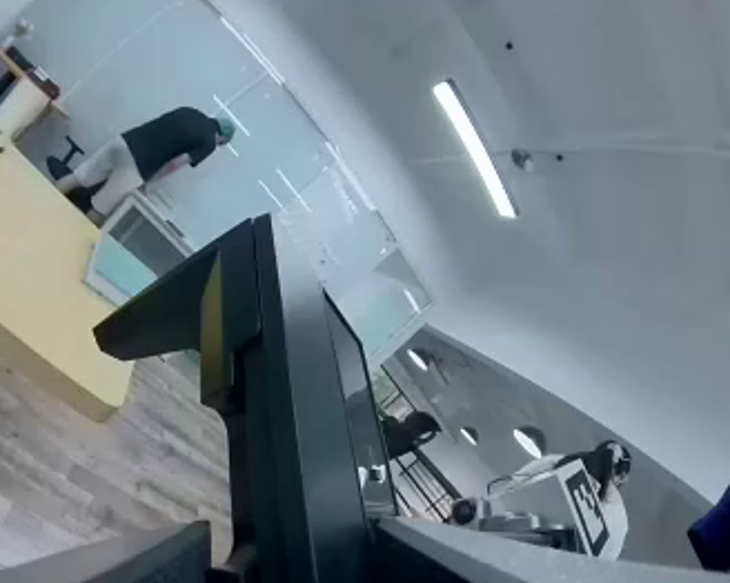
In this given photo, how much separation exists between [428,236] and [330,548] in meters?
4.207

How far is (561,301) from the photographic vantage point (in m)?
3.629

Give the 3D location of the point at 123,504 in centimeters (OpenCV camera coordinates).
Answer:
(-85.7, 75.4, 84.8)

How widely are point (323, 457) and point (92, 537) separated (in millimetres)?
1187

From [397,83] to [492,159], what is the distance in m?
1.579

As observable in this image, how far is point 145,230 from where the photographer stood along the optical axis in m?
2.682

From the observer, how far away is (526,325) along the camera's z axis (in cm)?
371.8

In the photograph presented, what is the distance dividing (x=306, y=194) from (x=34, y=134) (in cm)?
266.6

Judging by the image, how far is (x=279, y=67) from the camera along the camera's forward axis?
306.2 centimetres

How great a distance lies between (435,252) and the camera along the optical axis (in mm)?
4244

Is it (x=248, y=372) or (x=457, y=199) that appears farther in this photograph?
(x=457, y=199)

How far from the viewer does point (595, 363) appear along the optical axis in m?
3.043

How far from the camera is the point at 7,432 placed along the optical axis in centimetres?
61.8

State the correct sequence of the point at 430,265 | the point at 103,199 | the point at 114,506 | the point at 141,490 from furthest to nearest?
the point at 430,265 → the point at 103,199 → the point at 141,490 → the point at 114,506

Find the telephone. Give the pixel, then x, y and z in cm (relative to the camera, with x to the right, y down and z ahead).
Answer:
(288, 446), at (-2.1, 4.4, 8.8)

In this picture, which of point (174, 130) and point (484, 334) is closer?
point (174, 130)

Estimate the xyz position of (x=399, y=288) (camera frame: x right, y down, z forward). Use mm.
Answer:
(417, -44, 4163)

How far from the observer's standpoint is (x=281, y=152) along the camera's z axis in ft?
10.576
